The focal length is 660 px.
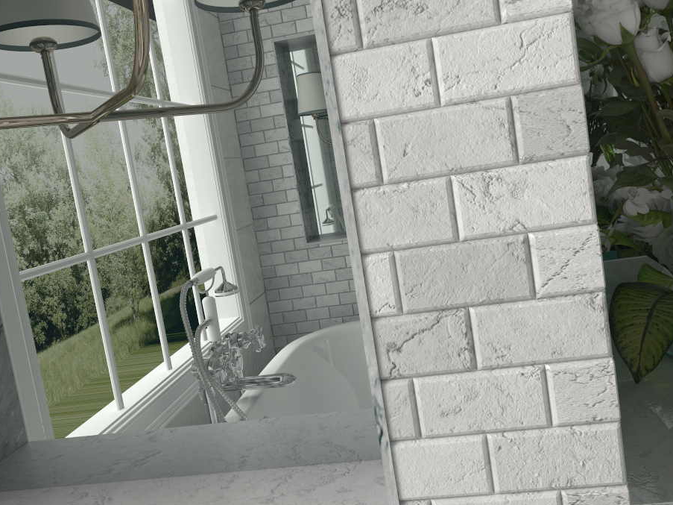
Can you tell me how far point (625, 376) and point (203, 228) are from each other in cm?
74

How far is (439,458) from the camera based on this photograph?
69cm

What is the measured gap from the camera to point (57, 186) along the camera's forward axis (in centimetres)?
91

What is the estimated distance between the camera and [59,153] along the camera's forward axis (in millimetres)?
900

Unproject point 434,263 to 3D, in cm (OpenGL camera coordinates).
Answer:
(10, -1, -66)

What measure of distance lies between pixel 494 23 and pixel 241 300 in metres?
0.48

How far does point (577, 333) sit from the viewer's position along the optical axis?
2.13 ft

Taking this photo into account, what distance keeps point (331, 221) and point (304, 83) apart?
0.18m

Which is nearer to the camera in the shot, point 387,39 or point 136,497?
point 387,39

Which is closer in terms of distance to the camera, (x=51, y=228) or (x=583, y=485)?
(x=583, y=485)

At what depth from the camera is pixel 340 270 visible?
0.86m

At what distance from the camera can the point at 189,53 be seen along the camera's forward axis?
2.79 ft

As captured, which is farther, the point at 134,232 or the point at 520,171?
the point at 134,232

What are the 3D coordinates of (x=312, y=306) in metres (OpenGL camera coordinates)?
(-0.03, -0.07, -0.88)

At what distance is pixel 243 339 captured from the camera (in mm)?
901

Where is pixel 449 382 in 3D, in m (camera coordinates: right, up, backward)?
(0.12, -0.13, -0.68)

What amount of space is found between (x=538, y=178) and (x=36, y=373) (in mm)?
745

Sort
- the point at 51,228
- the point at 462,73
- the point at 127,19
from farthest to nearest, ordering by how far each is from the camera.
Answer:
1. the point at 51,228
2. the point at 127,19
3. the point at 462,73

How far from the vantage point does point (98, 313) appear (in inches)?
36.5

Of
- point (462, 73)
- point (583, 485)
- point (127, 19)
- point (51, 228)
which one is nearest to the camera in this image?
point (462, 73)

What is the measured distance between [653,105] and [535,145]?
0.25m

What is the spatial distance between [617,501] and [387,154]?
42cm

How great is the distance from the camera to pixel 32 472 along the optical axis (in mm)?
984
